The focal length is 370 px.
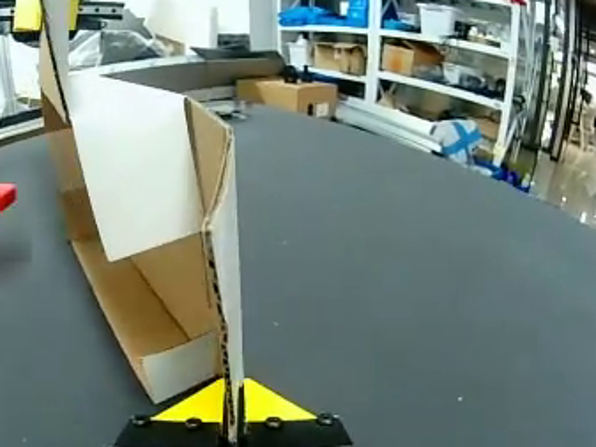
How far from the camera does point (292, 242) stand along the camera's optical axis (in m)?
0.31

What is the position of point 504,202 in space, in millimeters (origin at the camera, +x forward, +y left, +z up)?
(437, -275, 30)

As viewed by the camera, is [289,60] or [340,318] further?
[289,60]

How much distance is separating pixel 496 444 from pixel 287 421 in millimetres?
142

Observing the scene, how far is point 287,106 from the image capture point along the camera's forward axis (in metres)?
2.06

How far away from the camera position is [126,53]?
2.54 m

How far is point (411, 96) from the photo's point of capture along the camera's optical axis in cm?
287.1

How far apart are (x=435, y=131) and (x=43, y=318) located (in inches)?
96.29

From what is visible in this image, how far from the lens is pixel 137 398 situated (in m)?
0.16

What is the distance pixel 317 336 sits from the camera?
8.46 inches

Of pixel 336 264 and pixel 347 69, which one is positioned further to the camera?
pixel 347 69

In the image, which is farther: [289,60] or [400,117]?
[289,60]

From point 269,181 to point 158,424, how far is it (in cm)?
36.2

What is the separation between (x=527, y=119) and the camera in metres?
2.26

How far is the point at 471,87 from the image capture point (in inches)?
94.08

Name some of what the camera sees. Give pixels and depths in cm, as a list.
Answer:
- box [152,175]: 11.1 cm

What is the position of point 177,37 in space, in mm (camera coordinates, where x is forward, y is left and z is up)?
(3035, 1048, 1753)
